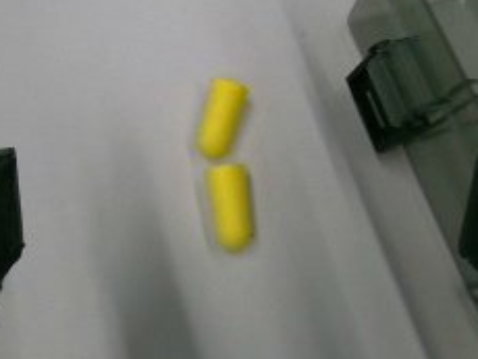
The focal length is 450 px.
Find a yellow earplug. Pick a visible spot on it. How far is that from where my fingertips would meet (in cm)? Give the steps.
Where the fingertips would meet: pixel (230, 154), depth ≈ 11.2 cm
Yellow earplug: pixel (227, 92), depth ≈ 14.1 cm
Forward = object depth - fingertip depth = 14.1 - 11.2 = 2.9 cm
Right of the fingertips ≈ 0.1 cm
Down from the fingertips ≈ -1.8 cm
Distance = √(forward² + right² + down²) = √(2.9² + 0.1² + (-1.8)²) = 3.4 cm
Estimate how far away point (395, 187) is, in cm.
14.2
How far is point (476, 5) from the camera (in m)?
0.16
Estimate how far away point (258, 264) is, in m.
0.14
